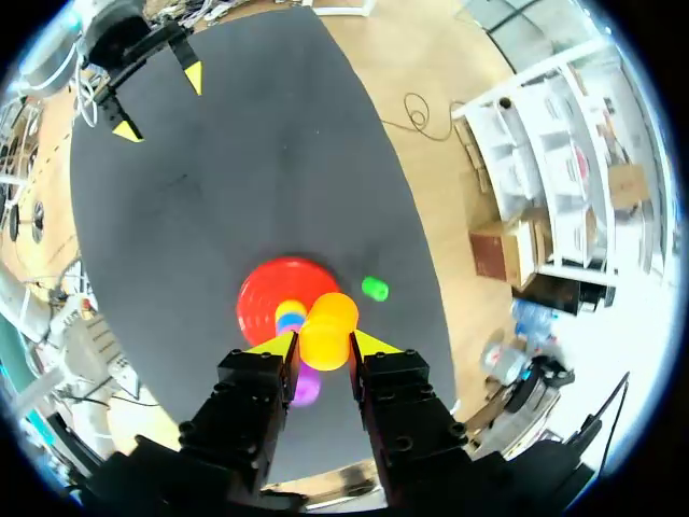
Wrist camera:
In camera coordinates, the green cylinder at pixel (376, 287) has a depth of 13.4 in.
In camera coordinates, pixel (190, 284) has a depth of 12.8 in.
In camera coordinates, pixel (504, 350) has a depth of 53.0 in.
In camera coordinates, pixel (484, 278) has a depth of 54.4 in.
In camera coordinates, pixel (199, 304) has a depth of 13.0 in.
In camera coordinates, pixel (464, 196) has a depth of 50.0 in.
